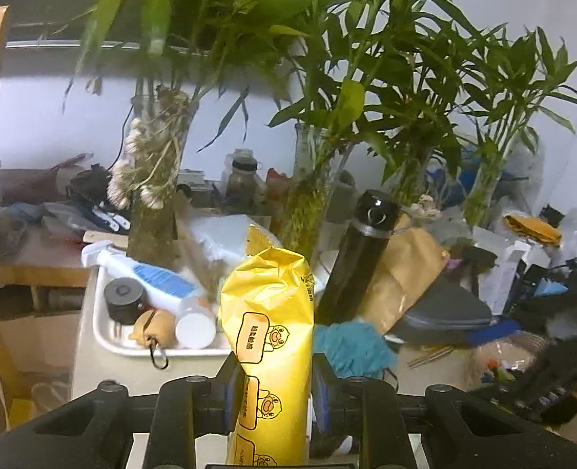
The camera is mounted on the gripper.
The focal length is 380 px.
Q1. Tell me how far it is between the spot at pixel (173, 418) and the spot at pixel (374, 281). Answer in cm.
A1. 59.1cm.

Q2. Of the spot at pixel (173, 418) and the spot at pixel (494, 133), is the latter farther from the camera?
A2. Yes.

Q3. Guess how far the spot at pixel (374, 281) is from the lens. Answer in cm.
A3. 64.0cm.

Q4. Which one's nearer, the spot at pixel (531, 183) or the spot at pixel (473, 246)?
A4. The spot at pixel (473, 246).

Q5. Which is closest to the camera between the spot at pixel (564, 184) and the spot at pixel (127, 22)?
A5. The spot at pixel (127, 22).

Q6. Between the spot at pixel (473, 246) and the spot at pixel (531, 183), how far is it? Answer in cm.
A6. 85.6cm.

